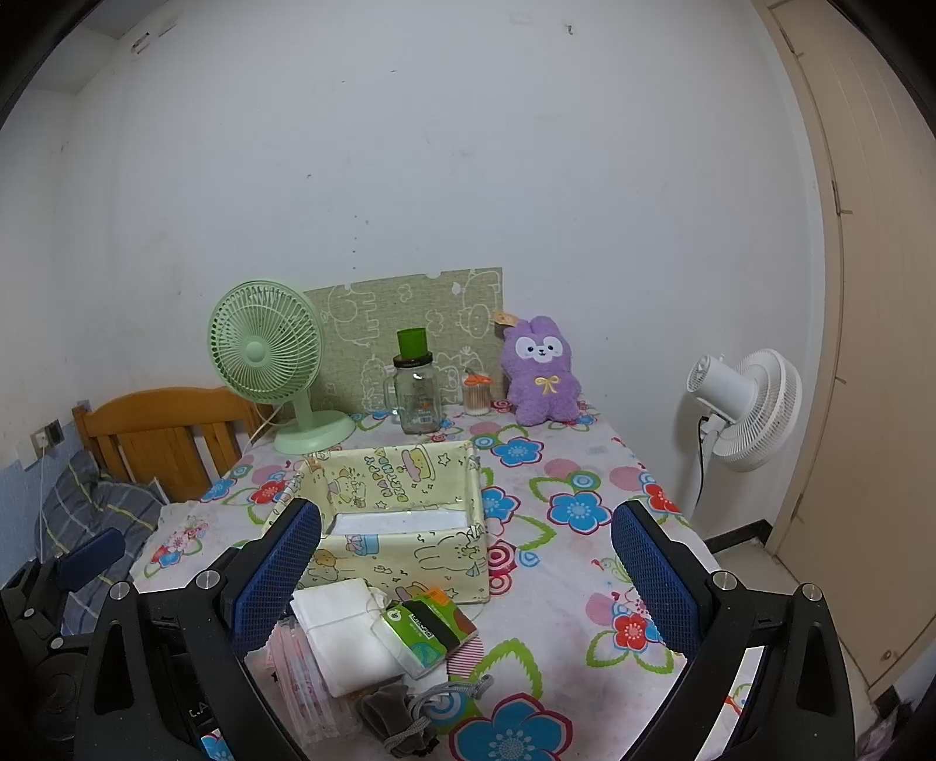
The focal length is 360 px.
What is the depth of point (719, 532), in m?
1.010
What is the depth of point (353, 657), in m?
0.203
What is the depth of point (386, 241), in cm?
67.3
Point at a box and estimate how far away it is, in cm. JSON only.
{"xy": [414, 479], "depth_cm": 41.2}
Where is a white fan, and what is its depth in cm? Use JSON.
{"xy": [755, 400], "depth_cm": 58.8}
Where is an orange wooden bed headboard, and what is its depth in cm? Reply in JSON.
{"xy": [174, 408], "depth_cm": 73.9}
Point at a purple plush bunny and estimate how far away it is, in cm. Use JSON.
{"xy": [544, 392], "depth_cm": 63.6}
